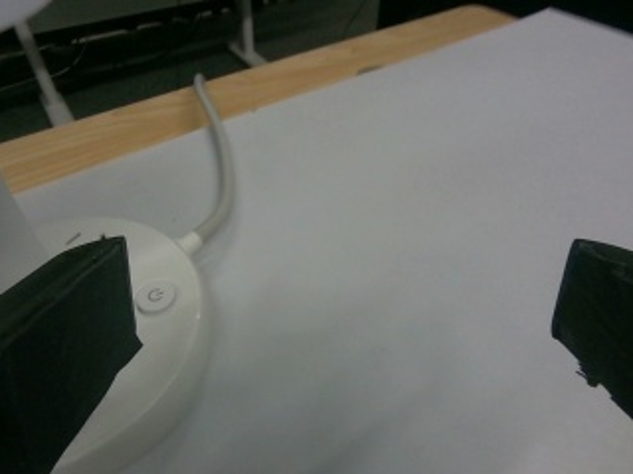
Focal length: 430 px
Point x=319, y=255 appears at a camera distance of 0.225m.
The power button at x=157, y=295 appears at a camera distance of 0.166m.
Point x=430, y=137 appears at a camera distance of 0.305m.
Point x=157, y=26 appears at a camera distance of 1.715m.
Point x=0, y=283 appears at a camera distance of 0.128m.
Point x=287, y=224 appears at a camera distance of 0.239m.
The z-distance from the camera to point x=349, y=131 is 0.305m.
